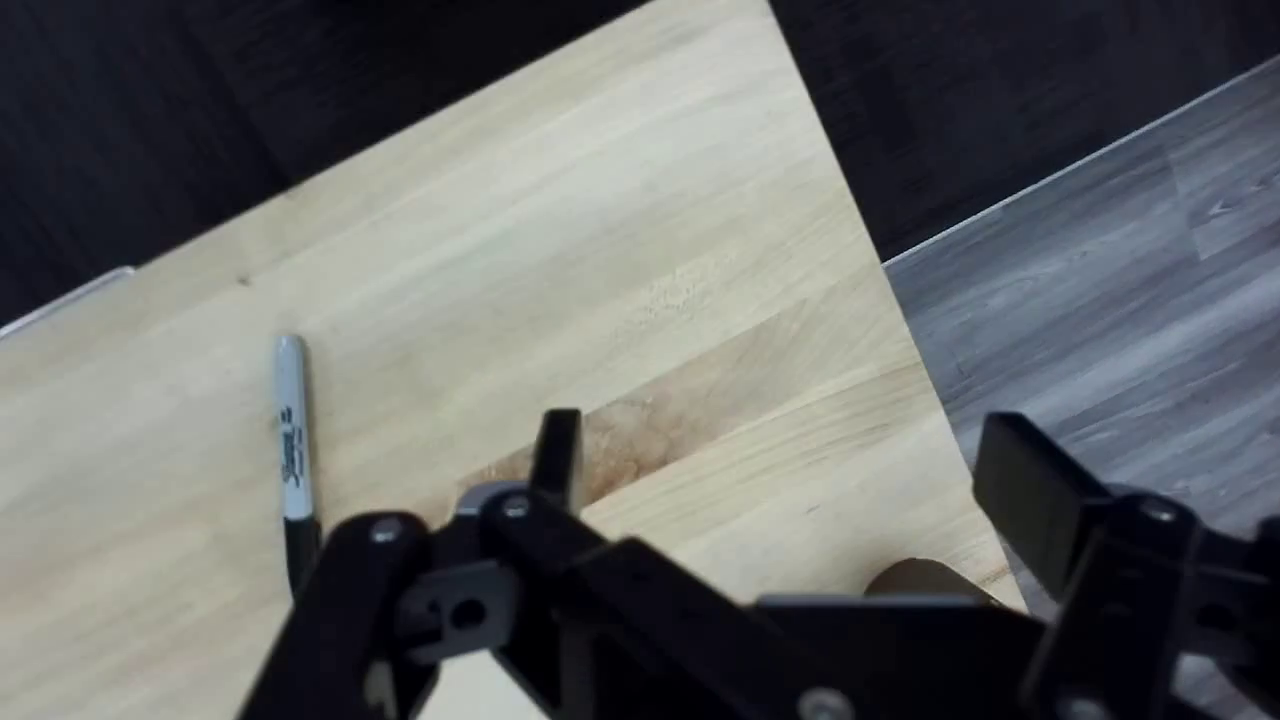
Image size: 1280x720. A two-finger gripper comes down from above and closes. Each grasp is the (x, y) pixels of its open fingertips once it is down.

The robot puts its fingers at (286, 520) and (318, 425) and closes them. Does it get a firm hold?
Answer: No

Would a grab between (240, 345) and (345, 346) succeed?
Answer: No

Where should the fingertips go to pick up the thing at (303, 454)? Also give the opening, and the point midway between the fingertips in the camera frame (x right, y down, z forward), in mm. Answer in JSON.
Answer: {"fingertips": [[263, 458], [337, 457]], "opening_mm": 33, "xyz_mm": [-159, 44, 339]}

